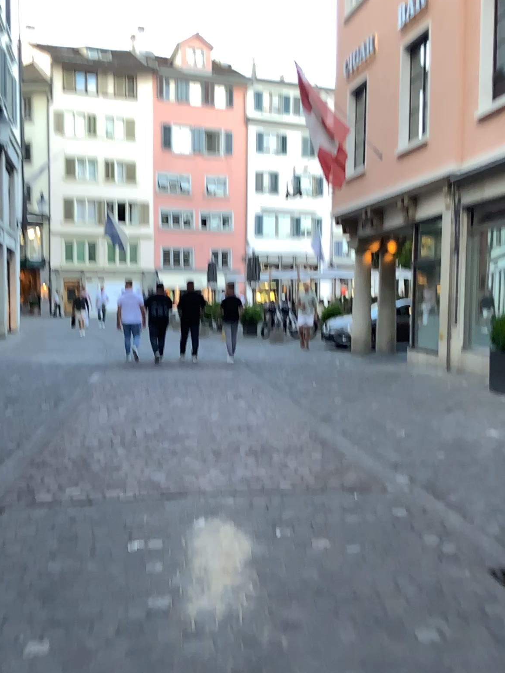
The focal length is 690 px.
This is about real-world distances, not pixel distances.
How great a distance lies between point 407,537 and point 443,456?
1378mm

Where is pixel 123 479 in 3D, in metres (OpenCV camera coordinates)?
(-0.80, 0.89, 4.29)

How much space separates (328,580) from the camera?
3136 millimetres

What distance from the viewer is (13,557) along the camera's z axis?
3170 mm

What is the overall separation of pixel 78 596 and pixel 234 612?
66cm

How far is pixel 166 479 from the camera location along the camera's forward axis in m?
4.28

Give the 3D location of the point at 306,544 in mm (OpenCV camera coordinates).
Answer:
(266, 1030, 3424)

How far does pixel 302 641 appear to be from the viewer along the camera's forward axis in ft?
8.30

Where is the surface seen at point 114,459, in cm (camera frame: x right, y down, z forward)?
(-93, 83, 464)

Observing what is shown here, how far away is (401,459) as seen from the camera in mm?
4714

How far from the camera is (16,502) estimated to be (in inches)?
155

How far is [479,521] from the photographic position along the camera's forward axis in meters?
3.67

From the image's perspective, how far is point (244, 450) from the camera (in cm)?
487

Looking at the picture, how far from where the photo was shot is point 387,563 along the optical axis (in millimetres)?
3288
